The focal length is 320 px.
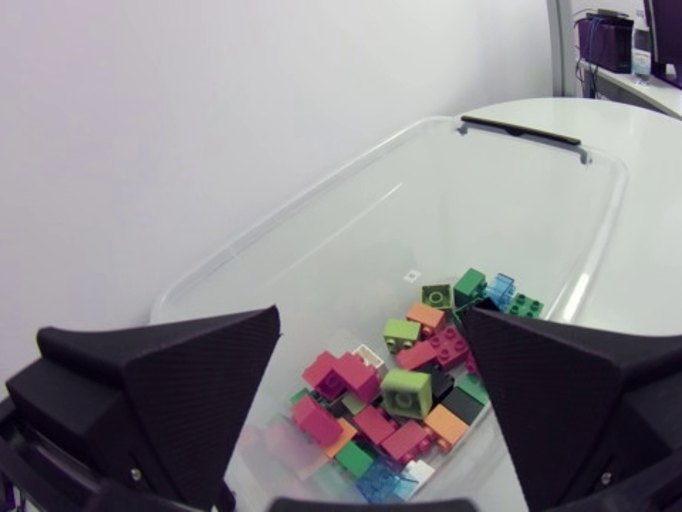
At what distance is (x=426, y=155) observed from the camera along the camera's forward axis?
0.274 metres

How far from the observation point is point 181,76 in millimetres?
360

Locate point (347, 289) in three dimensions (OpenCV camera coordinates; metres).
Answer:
(0.005, 0.028, 0.269)

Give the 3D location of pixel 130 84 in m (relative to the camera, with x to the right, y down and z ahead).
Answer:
(-0.292, -0.219, 0.319)

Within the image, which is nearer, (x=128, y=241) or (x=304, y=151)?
(x=128, y=241)

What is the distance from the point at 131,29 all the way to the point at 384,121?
50.2cm

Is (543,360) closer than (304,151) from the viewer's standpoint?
Yes

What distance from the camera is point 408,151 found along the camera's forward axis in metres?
0.262

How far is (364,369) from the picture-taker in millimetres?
235

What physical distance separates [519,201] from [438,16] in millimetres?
610

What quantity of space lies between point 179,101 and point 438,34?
58.3cm

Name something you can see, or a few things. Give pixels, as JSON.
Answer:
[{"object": "clear container", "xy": [358, 171]}]

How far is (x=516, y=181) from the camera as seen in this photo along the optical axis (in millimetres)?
228

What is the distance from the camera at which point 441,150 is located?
0.269 meters

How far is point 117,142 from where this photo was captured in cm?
34.4

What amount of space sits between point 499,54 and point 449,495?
41.61 inches

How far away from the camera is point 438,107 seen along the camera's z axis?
2.250 feet

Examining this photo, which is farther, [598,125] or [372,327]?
[598,125]
